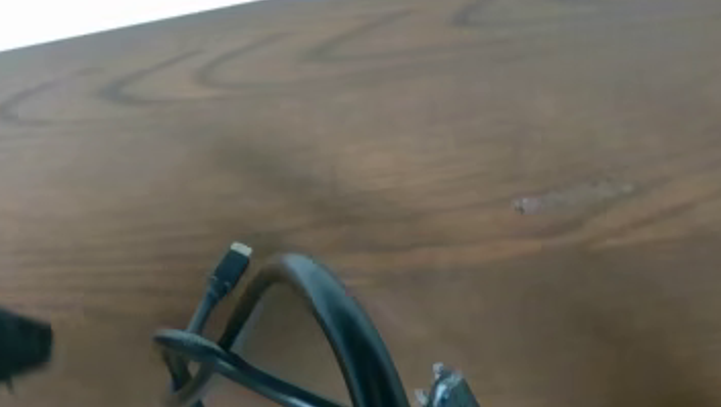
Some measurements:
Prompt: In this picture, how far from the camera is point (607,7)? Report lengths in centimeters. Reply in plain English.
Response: From the lens, point (607,7) is about 55.5 centimeters away.

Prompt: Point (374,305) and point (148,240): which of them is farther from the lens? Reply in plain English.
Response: For point (374,305) versus point (148,240), the deeper object is point (148,240).

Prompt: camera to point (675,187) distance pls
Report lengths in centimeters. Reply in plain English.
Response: In camera coordinates, point (675,187) has a depth of 42.9 centimeters.

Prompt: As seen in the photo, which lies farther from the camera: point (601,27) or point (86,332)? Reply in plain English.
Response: Between point (86,332) and point (601,27), the one that lies farther from the camera is point (601,27).

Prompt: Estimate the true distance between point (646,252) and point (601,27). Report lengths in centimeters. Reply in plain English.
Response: From point (646,252) to point (601,27) it is 22.5 centimeters.

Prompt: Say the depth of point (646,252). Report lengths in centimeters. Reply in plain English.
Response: Relative to the camera, point (646,252) sits at a depth of 40.5 centimeters.

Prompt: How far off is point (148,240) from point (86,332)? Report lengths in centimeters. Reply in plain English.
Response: Point (148,240) lies at a distance from point (86,332) of about 7.9 centimeters.

